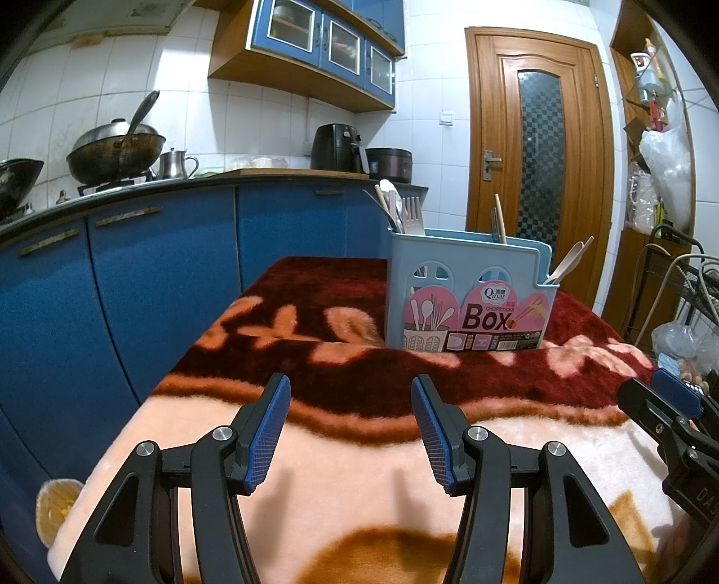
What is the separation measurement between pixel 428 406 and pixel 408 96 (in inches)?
73.19

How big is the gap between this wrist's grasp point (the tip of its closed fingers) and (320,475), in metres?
0.063

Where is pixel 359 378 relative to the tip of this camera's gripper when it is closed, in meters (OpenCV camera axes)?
(0.005, 0.022, 0.089)

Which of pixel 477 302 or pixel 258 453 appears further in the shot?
pixel 477 302

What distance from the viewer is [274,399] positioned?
97mm

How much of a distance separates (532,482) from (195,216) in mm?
687

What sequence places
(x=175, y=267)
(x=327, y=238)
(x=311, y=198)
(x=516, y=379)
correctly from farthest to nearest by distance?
(x=327, y=238), (x=311, y=198), (x=175, y=267), (x=516, y=379)

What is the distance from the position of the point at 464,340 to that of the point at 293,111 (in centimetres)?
148.1

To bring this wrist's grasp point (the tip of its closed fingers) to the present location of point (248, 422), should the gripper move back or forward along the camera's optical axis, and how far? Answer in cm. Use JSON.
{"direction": "back", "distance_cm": 4.9}

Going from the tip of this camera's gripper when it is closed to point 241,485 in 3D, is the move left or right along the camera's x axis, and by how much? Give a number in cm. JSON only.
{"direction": "left", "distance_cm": 3.1}

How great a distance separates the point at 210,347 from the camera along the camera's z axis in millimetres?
248

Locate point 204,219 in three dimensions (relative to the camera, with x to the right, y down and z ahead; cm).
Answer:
(-35.1, -20.7, 56.1)

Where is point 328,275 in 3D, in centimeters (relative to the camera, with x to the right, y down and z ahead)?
(-4.2, -5.3, 45.8)

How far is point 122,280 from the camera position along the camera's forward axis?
427 millimetres

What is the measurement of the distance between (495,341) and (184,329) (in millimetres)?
650

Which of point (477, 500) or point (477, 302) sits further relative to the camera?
point (477, 302)

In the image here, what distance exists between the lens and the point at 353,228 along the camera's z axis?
42.12 inches

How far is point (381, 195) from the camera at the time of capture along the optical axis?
0.876 ft

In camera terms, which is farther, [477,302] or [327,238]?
[327,238]

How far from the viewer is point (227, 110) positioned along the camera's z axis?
89.9 centimetres

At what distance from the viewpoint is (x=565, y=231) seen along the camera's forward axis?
1.140 metres

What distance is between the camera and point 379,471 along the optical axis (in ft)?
0.456

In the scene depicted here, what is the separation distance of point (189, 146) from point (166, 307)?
0.748 metres

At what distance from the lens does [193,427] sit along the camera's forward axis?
15.7 centimetres

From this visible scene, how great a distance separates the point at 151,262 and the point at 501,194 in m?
1.580

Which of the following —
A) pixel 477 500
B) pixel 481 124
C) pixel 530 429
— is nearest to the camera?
pixel 477 500

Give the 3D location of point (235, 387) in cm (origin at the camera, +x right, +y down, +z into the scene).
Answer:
(-9.4, 6.4, 20.1)
